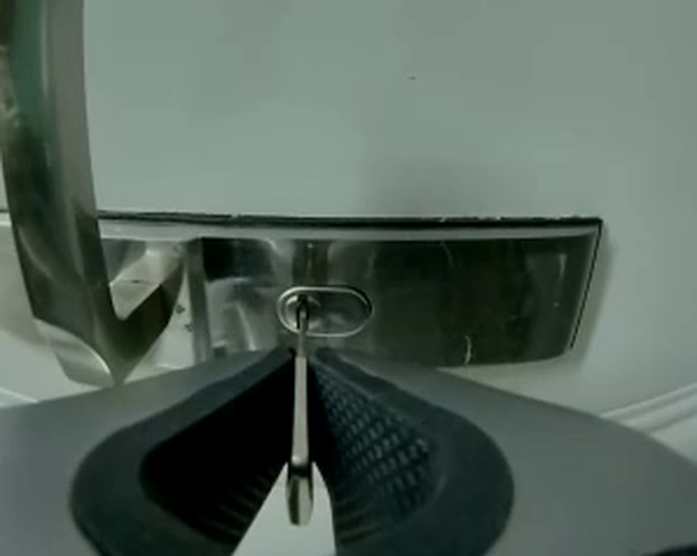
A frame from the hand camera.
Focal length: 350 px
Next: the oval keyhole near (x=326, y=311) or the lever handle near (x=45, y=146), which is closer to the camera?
lever handle
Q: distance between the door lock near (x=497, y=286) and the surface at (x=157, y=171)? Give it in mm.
151
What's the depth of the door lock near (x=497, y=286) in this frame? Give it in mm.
152
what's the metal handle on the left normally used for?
opening a door
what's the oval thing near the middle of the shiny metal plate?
lock cylinder / keyhole
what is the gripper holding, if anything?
a metal key
